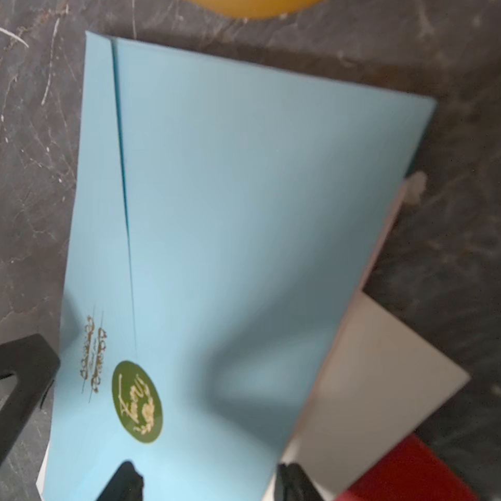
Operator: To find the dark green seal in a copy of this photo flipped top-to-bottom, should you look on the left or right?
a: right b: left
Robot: b: left
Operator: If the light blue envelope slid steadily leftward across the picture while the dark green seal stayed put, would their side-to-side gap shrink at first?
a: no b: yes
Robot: b: yes
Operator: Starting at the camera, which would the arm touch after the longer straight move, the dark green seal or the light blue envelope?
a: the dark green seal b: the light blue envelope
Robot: a: the dark green seal
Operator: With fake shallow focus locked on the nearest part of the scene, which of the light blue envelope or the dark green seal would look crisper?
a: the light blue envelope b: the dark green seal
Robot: a: the light blue envelope
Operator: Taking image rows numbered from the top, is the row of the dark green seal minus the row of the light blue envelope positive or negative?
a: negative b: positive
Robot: b: positive
